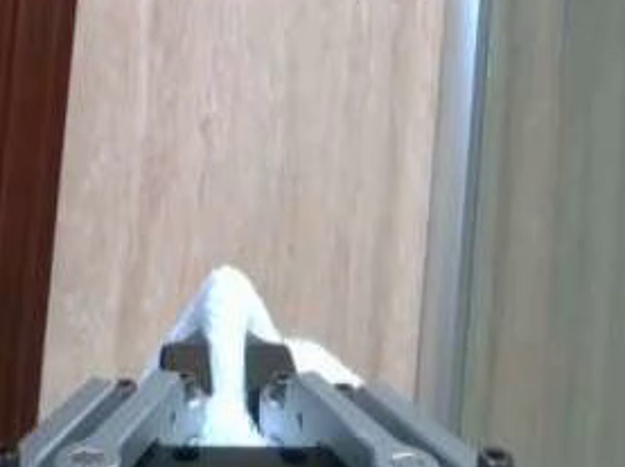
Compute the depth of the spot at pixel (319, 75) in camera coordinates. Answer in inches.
It's roughly 28.4 in from the lens.
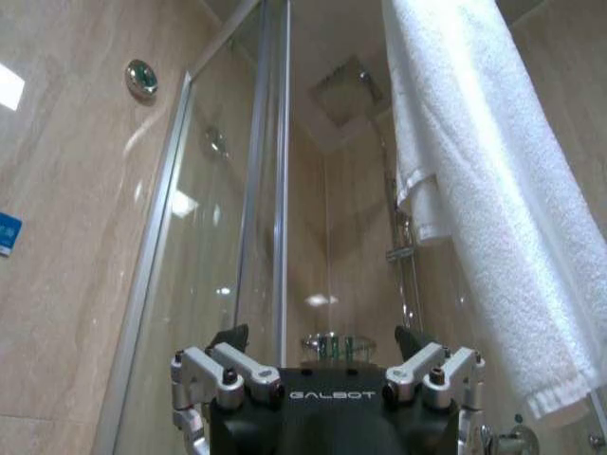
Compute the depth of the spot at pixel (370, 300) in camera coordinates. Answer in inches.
It's roughly 50.0 in from the lens.
